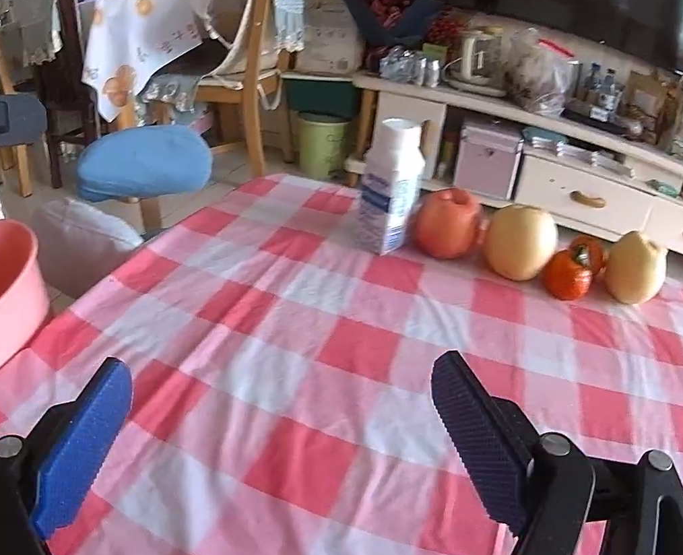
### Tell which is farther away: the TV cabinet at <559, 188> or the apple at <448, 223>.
the TV cabinet

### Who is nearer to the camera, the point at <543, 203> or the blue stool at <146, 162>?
the blue stool at <146, 162>

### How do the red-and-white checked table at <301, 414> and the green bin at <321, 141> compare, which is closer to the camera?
the red-and-white checked table

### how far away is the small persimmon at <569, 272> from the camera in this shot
14.9 inches

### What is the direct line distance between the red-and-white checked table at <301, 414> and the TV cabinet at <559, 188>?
53.5 inches

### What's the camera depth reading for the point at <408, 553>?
7.6 inches

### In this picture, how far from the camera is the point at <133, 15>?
39.0 inches

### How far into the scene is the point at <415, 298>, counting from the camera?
14.9 inches

